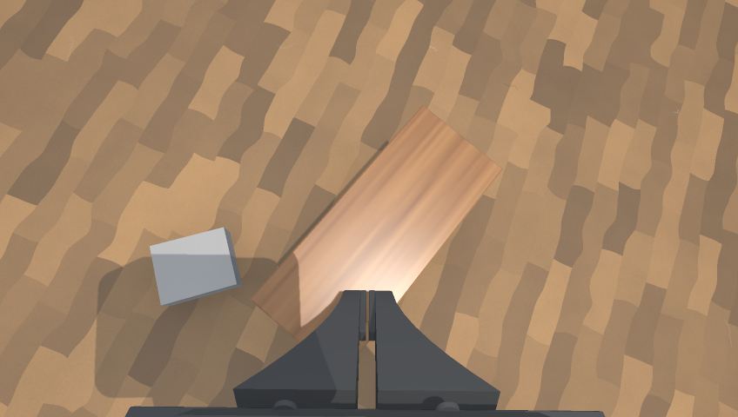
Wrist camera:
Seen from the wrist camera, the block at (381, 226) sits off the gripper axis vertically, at 14 millimetres up.
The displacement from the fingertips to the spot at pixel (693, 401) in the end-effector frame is 159 millimetres right, 88 millimetres down and 22 millimetres forward.
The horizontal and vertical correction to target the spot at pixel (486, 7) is 69 millimetres right and 76 millimetres up.
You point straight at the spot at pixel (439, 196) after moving 27 millimetres right and 21 millimetres up.
